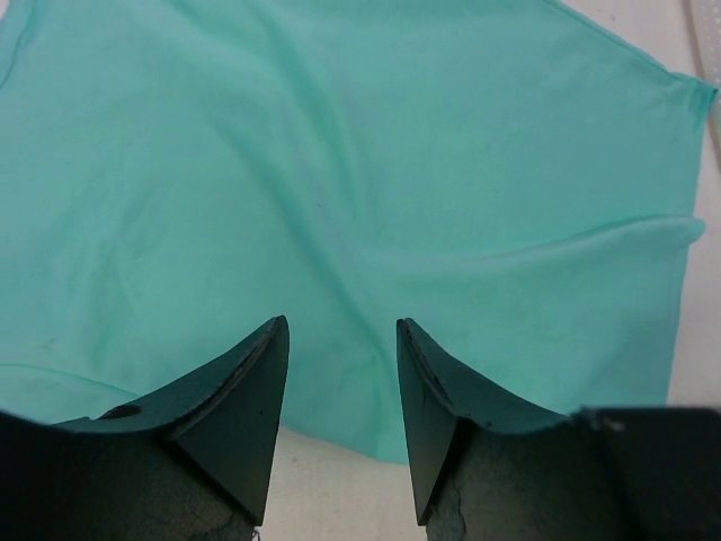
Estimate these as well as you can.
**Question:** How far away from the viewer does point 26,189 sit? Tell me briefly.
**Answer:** Somewhere near 26.1cm.

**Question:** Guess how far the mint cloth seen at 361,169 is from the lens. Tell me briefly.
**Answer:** Maybe 33.0cm.

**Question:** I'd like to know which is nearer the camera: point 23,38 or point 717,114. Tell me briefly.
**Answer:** I'd say point 23,38.

